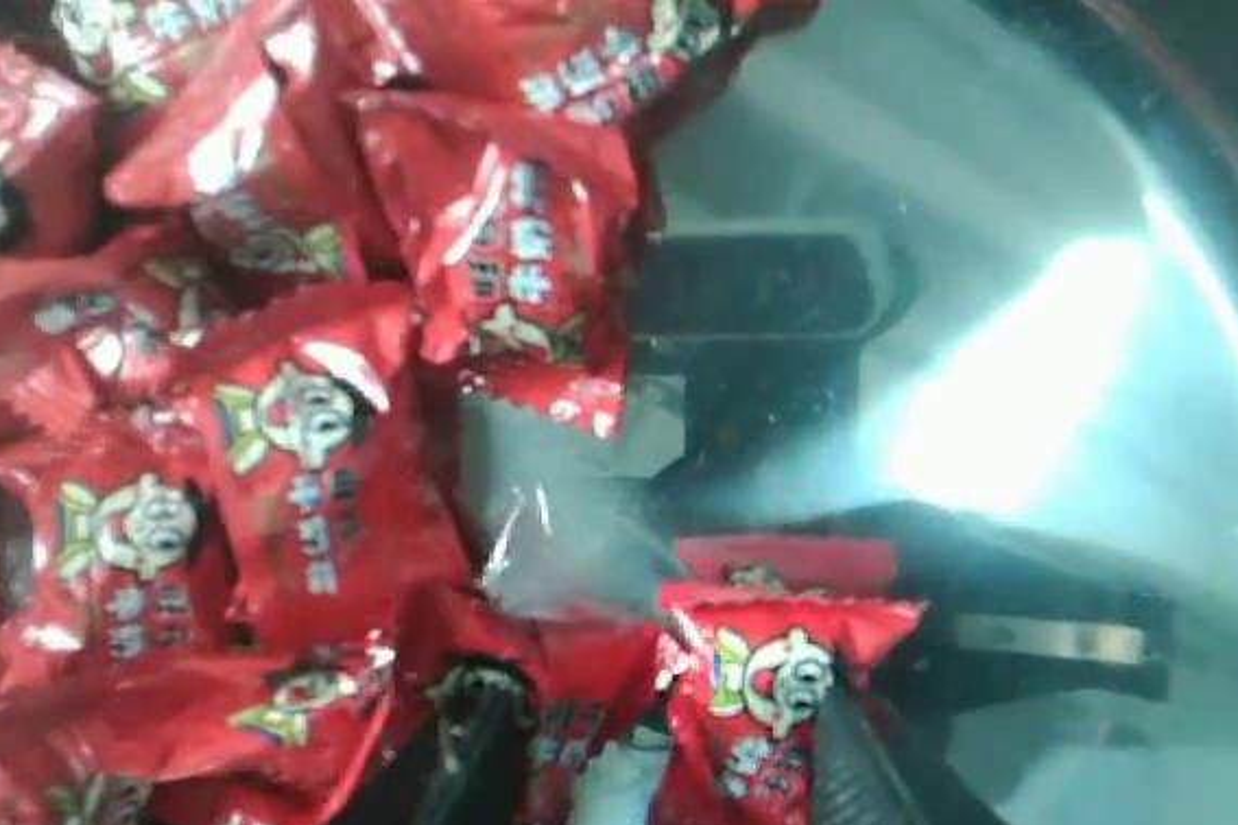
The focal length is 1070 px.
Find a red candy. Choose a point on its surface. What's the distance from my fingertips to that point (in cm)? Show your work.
Where the fingertips would meet: at (670, 767), depth: about 12.0 cm
Red candy: at (36, 114), depth: about 10.6 cm
Forward = object depth - fingertip depth = 10.6 - 12.0 = -1.4 cm
Right of the fingertips: about -6.2 cm
Down from the fingertips: about -6.8 cm
Total distance = sqrt(forward^2 + right^2 + down^2) = sqrt((-1.4)^2 + (-6.2)^2 + (-6.8)^2) = 9.3 cm
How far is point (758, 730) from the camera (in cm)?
11.9
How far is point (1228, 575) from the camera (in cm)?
12.4
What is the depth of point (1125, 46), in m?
0.114
